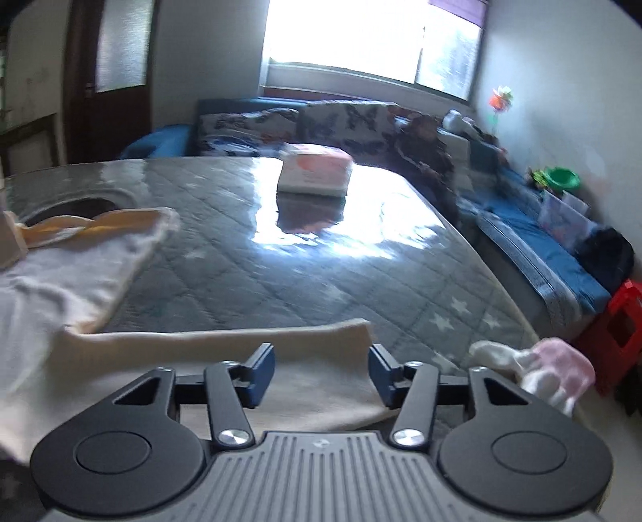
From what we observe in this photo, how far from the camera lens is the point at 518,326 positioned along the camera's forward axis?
10.41 inches

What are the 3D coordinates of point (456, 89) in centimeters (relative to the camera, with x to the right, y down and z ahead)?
(140.8, -198.1, 242.0)

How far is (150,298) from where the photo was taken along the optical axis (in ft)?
0.74

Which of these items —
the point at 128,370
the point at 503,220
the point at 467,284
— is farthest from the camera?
the point at 503,220

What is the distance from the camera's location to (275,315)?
9.23 inches

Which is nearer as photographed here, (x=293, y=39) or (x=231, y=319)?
(x=231, y=319)

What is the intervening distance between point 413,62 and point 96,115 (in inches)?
114.86

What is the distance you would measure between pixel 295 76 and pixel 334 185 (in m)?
2.37

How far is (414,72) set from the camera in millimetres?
2308

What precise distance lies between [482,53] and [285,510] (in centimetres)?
359.1

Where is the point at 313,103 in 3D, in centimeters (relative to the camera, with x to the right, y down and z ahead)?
(-4.9, -109.9, 163.8)

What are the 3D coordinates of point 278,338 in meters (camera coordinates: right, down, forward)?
(-0.029, 0.041, 0.201)

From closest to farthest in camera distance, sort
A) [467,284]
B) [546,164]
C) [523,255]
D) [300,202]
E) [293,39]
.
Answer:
[467,284] < [300,202] < [523,255] < [546,164] < [293,39]

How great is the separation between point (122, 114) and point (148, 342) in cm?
246.4

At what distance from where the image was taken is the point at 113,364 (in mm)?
158

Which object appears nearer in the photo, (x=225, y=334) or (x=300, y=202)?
(x=225, y=334)

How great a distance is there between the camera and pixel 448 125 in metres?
1.98

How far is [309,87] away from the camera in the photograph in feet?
7.29

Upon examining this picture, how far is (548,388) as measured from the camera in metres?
0.17

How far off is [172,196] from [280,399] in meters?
0.36

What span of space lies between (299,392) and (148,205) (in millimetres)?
349

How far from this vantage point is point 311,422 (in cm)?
15.9

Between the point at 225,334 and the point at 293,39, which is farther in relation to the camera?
the point at 293,39
